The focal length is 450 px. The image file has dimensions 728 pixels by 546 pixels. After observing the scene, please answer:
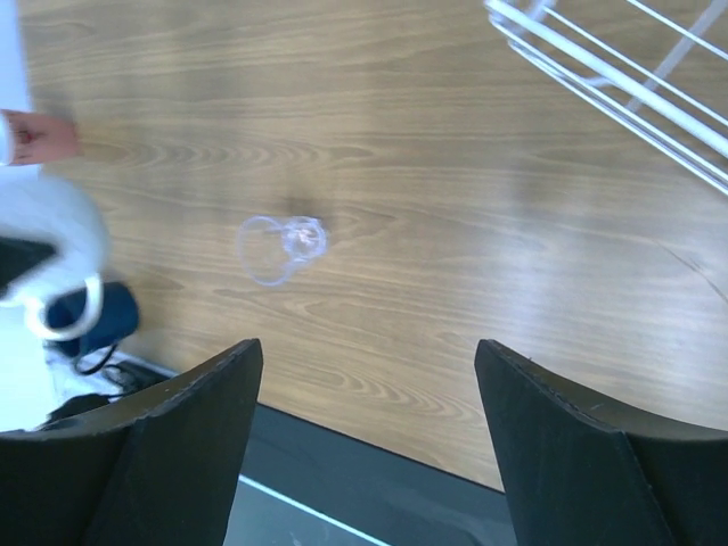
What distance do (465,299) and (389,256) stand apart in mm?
82

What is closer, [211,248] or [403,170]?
[403,170]

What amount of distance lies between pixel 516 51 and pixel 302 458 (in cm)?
48.4

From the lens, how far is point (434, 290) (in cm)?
40.9

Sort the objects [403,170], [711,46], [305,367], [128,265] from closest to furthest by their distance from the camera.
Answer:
[711,46] < [403,170] < [305,367] < [128,265]

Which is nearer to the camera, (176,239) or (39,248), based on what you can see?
(39,248)

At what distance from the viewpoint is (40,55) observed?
1.982ft

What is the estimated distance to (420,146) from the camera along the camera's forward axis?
0.384 metres

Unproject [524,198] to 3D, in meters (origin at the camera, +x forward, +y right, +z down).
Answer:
(0.354, 0.128, -0.059)

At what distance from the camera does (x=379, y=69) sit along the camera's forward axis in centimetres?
38.6

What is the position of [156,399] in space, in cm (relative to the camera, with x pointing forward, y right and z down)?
(9.2, -4.3, 2.7)

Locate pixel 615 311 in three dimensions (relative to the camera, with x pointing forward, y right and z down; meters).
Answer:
(0.340, 0.196, 0.030)

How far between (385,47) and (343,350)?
0.969 feet

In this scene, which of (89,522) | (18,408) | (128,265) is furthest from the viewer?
(18,408)

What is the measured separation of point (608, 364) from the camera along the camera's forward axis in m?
0.351

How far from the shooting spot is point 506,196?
0.360m

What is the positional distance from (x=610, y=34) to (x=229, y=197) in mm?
385

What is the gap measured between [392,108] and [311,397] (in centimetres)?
32.4

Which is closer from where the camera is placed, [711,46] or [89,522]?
[89,522]

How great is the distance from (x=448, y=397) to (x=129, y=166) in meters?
0.483

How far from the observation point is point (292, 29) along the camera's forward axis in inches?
16.41

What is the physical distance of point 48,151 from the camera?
57.0 cm

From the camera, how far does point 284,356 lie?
1.697 feet
